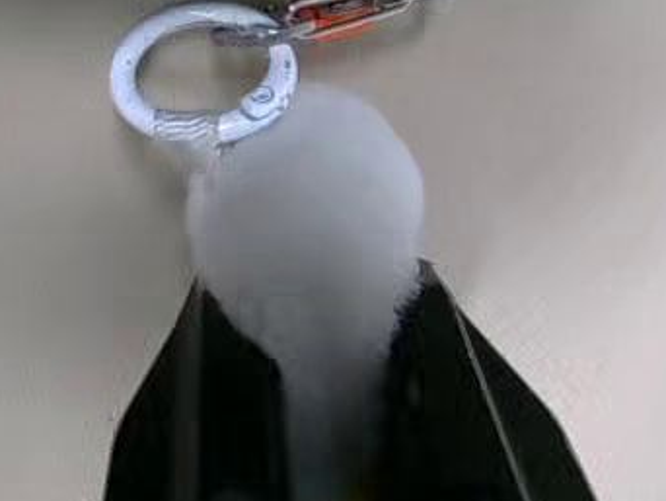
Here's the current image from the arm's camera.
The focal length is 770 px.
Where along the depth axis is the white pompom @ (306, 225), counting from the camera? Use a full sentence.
From the lens, the white pompom @ (306, 225) is about 7.5 cm away.
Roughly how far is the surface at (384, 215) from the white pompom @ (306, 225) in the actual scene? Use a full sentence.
The direct distance between the surface at (384, 215) and the white pompom @ (306, 225) works out to 0.8 cm.
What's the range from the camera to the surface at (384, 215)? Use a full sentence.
Seen from the camera, the surface at (384, 215) lies at a depth of 7.8 cm.
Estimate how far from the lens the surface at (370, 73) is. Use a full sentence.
The estimated depth of the surface at (370, 73) from the camera is 10.1 cm.
